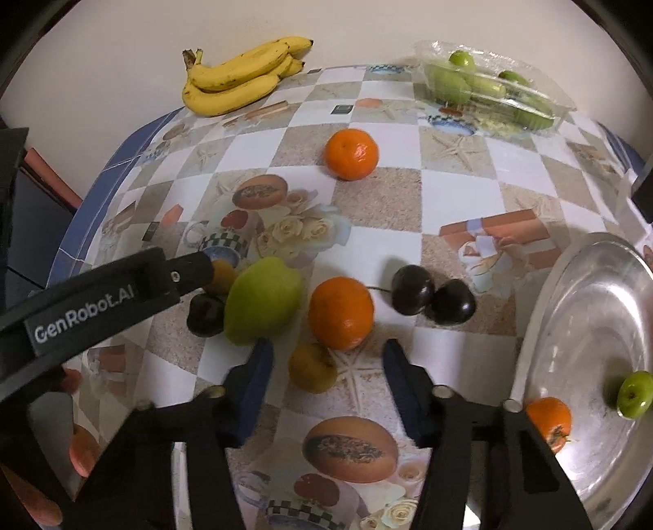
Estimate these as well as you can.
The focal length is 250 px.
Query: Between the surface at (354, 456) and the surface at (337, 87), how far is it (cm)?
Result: 37.6
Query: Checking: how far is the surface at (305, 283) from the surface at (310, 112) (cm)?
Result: 20.5
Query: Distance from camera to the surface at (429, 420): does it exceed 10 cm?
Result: No.
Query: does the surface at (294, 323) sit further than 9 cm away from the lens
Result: Yes.
